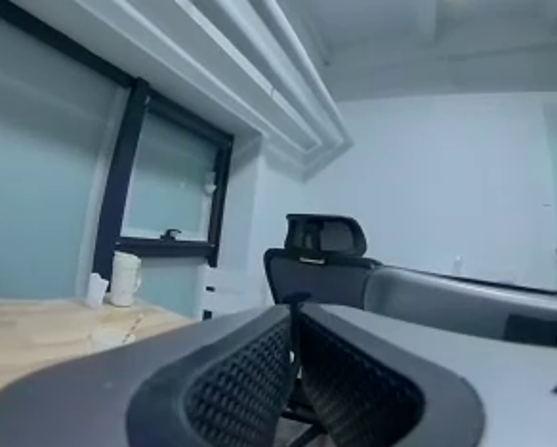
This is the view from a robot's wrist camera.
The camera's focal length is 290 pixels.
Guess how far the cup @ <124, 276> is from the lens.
97 centimetres
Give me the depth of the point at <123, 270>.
96 centimetres
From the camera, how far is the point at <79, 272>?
129 centimetres
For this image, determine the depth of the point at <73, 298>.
92 centimetres
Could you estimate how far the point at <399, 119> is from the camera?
257 centimetres
